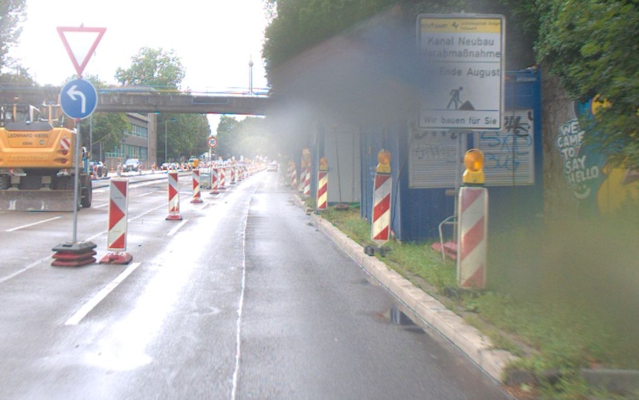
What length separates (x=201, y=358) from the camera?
8107 mm

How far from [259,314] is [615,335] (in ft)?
12.5

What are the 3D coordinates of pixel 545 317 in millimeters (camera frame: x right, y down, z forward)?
(1996, 984, 9262)

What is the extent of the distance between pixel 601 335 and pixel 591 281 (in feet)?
12.6

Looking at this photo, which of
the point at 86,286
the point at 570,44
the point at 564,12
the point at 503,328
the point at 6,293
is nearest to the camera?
the point at 503,328

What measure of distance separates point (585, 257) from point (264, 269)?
4.52m

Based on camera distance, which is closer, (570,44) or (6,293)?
(6,293)

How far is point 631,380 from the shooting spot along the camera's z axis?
6993 mm

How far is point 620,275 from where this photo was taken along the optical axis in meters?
12.2

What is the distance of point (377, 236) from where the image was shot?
1652 centimetres

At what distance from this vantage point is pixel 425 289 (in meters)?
11.8

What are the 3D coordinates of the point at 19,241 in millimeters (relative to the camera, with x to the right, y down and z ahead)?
(-5603, 748, 18855)

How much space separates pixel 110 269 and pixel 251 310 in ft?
15.4

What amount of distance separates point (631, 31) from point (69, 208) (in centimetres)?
1966

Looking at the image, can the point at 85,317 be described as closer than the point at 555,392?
No

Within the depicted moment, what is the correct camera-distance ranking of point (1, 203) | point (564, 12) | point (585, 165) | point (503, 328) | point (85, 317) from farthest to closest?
point (1, 203) → point (585, 165) → point (564, 12) → point (85, 317) → point (503, 328)

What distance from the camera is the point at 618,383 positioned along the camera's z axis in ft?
24.0

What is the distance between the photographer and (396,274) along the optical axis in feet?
43.9

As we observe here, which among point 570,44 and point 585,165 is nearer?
point 570,44

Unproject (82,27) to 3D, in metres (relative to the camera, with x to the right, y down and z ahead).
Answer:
(-3.60, -2.49, 15.24)

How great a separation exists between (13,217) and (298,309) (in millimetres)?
17271

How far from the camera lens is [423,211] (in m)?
17.4

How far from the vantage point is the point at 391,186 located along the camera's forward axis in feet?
54.4
